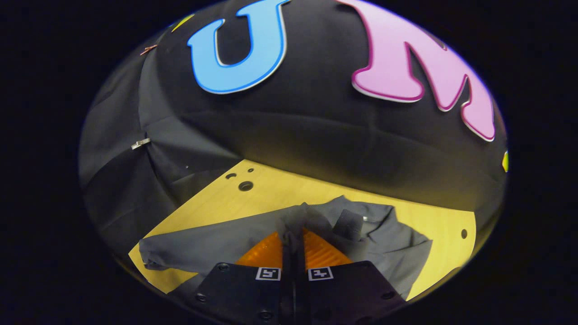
deeper of the shirt located at [388, 243] and the table located at [280, 189]:
The table
which nearer point [269, 173] vs the outstretched sleeve located at [194, 248]:
The outstretched sleeve located at [194, 248]
direct distance point [327, 127]–the outstretched sleeve located at [194, 248]:
17.7 inches
point [327, 127] or point [212, 198] farther away:
Point [212, 198]
est. distance the table located at [280, 189] to the shirt located at [388, 243]:
14.5 inches
greater camera distance (point [288, 83], point [195, 186]):
Point [195, 186]
true distance point [269, 173] to point [284, 163]:
3.7 inches
